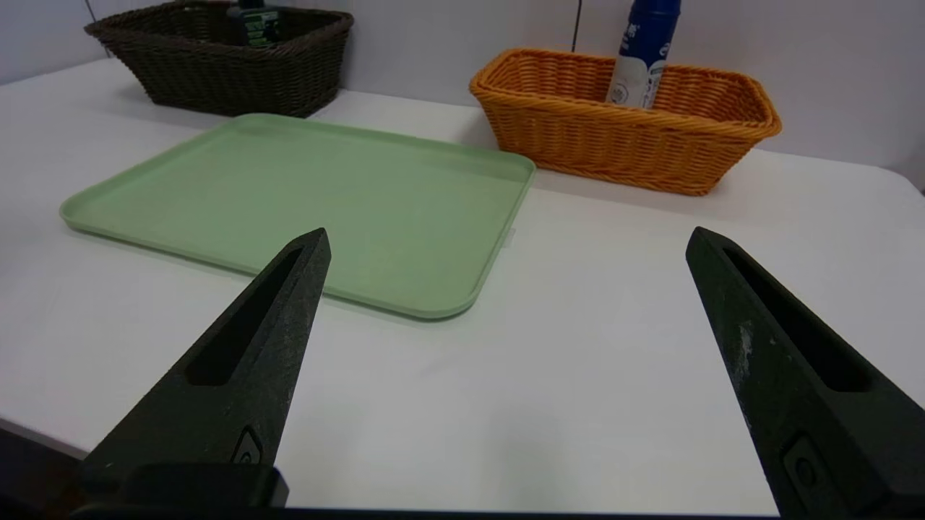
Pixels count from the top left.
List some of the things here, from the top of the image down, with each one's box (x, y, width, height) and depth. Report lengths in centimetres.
- dark brown wicker basket: [85, 0, 268, 117], 54.5 cm
- blue and white bottle: [607, 0, 74, 109], 46.4 cm
- orange wicker basket: [470, 49, 311, 147], 44.1 cm
- green tray: [61, 114, 474, 204], 41.3 cm

